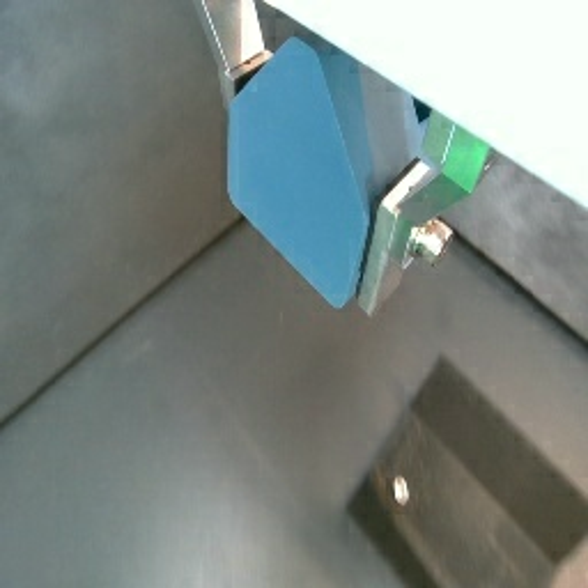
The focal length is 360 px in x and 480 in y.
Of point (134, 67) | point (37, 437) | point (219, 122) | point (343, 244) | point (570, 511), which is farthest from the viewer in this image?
point (219, 122)

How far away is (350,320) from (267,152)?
0.199 meters

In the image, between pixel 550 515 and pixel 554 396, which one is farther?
pixel 554 396

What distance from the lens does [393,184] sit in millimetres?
114

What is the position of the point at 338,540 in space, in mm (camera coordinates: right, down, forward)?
(36, 127, 247)

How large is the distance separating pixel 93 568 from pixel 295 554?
0.134 metres

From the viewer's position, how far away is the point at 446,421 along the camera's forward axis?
267mm

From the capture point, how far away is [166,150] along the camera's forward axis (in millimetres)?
314

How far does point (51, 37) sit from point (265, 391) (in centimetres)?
25.7

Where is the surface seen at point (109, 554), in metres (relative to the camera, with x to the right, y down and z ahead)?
(-0.119, 0.130, 0.239)

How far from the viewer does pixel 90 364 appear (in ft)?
0.970

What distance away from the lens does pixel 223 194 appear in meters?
0.347

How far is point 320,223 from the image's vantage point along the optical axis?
13.5cm

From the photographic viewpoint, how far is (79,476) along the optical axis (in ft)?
0.848

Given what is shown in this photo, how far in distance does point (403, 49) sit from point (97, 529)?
280 millimetres

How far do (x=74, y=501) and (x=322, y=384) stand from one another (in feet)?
0.631

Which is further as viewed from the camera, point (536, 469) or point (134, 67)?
point (134, 67)

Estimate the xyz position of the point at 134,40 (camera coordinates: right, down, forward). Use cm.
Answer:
(-12.5, -15.8, 29.3)

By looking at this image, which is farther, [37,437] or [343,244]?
[37,437]

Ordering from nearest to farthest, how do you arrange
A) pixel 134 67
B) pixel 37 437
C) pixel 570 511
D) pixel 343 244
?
1. pixel 343 244
2. pixel 570 511
3. pixel 37 437
4. pixel 134 67

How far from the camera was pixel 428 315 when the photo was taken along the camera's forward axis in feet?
1.068

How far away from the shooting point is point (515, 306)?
33.2 centimetres

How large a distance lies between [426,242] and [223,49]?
0.097m
